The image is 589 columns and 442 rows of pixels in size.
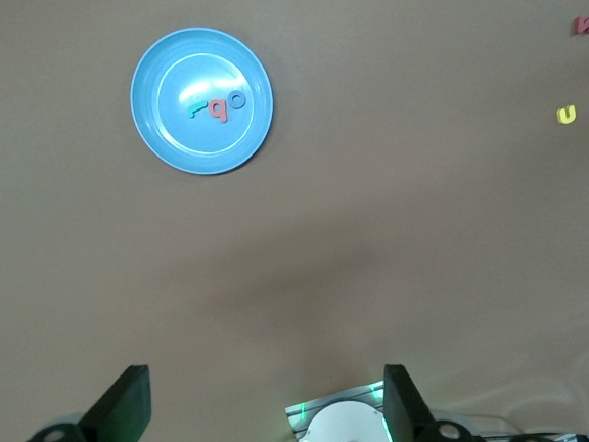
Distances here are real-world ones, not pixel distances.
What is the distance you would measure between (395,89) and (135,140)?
392 mm

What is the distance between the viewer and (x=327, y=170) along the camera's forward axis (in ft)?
2.00

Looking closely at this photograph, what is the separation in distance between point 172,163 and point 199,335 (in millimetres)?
287

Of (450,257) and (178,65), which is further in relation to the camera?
(450,257)

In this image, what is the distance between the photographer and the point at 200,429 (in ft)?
2.29

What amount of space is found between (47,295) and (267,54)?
0.51 m

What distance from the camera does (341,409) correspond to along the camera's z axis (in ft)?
2.24

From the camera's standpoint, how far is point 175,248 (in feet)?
2.04

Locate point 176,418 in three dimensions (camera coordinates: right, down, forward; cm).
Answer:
(-20.8, 34.9, 69.1)

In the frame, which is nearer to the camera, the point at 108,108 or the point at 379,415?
the point at 108,108

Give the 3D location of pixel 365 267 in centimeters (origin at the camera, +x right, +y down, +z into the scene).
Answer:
(11.6, 7.6, 64.9)

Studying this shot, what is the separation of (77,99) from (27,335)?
15.32 inches

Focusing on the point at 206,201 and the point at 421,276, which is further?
the point at 421,276

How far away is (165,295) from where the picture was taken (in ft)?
2.10

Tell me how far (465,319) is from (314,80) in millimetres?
472

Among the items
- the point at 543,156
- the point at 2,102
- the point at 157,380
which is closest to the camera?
the point at 2,102

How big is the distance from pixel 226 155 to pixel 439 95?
1.086 feet

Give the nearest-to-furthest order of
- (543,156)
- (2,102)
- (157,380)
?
(2,102)
(543,156)
(157,380)

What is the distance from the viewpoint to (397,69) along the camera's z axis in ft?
1.91

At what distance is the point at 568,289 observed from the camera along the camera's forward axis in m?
0.68

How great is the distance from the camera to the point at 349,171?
0.61m

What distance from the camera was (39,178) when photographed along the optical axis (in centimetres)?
58.6

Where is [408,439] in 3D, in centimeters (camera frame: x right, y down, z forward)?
(3.4, 6.5, 11.7)
